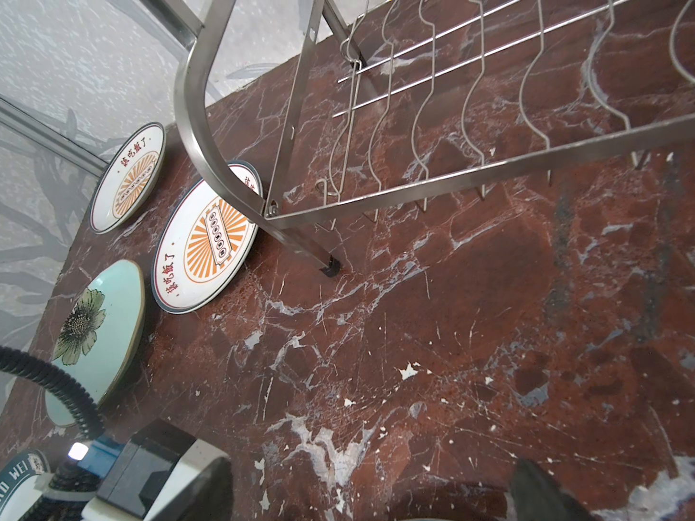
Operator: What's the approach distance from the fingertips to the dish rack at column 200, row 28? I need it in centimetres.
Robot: 16.4 centimetres.
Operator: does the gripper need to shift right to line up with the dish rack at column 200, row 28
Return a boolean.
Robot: False
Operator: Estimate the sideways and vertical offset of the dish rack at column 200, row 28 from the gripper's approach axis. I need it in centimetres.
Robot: 9.9 centimetres to the left / 13.0 centimetres up.
